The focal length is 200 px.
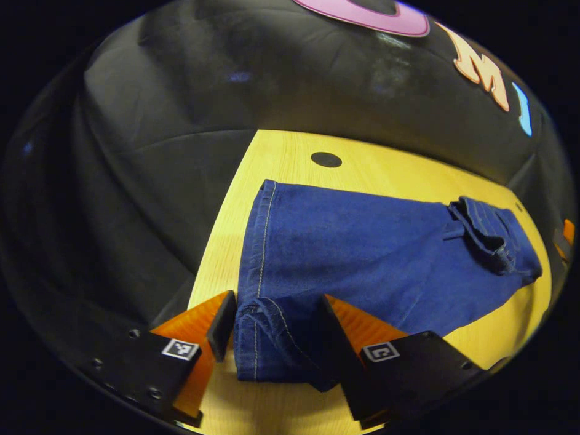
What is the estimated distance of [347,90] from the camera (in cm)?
29.8

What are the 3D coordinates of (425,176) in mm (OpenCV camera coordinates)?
(287, -98, 337)

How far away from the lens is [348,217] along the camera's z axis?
21.8cm

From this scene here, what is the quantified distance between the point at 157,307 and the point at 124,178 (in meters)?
0.511

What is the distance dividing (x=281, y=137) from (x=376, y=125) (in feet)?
0.709

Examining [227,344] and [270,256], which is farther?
[270,256]

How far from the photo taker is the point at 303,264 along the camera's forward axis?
0.169 meters

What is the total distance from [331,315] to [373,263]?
0.086 m

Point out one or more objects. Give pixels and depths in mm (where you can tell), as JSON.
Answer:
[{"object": "yellow wooden table", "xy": [282, 414]}, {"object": "jeans", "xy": [357, 255], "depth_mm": 178}]

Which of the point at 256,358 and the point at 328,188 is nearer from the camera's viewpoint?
the point at 256,358

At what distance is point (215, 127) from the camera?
14.65 inches

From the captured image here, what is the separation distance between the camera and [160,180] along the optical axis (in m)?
0.428

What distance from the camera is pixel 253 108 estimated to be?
34.4 centimetres

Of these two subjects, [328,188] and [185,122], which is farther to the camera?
[185,122]

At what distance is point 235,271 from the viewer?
0.529 ft

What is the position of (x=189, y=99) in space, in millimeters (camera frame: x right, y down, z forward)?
(-204, -280, 300)

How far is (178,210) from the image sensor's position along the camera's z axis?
524 mm

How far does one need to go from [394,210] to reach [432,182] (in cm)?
19.6
